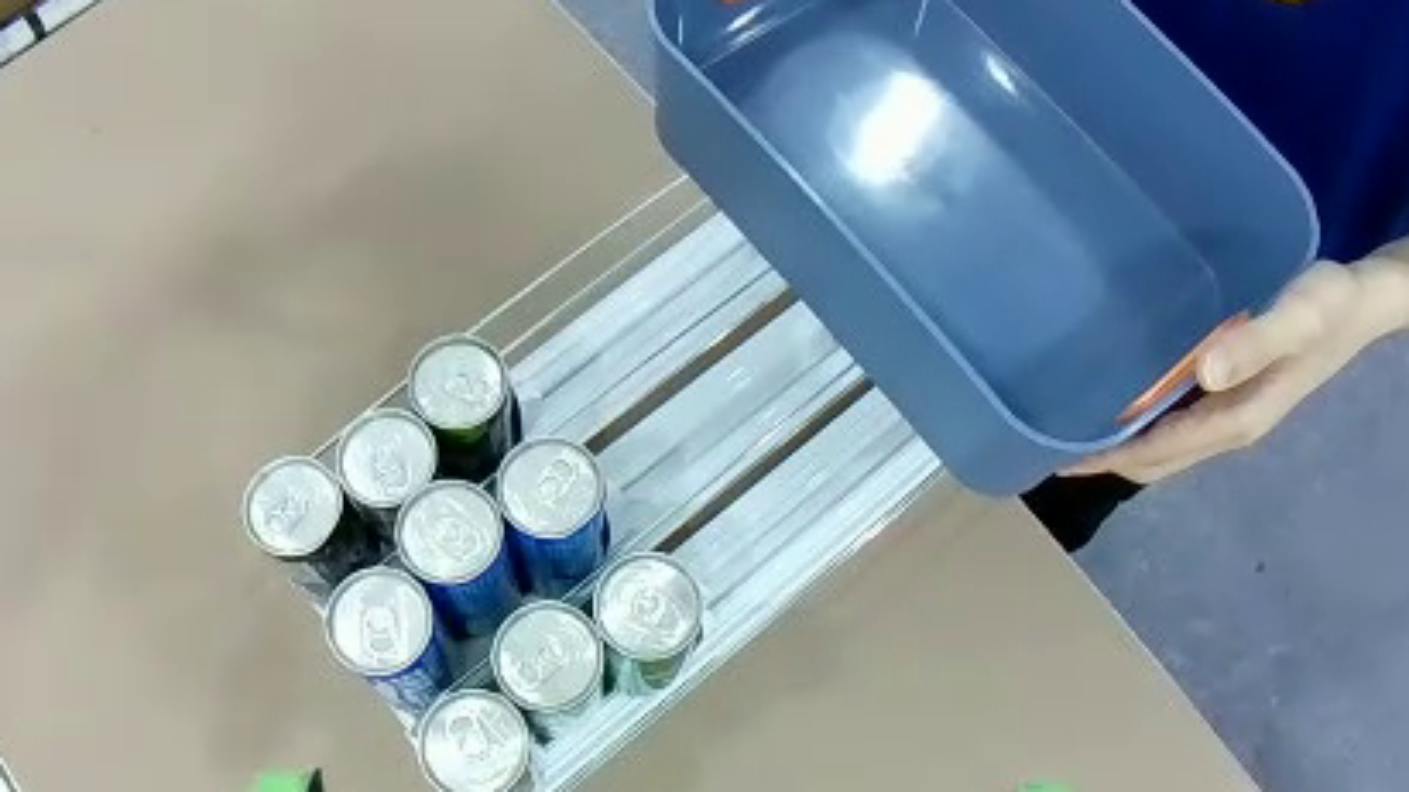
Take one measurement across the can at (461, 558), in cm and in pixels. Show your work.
Physical size ≈ 4.7 cm
Opposite edges: (425, 585), (506, 527)
Size in the image = √((506 - 425)² + (585 - 527)²) = 100 px
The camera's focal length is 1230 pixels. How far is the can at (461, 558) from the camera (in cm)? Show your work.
Depth = focal length × physical size / size in the image = 1230 × 4.7 / 100 = 57.8 cm
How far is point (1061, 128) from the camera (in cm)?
57.9
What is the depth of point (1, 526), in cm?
71.9
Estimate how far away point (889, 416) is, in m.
0.749
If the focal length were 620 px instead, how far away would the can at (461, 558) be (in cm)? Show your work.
Depth = focal length × physical size / size in the image = 620 × 4.7 / 100 = 29.1 cm
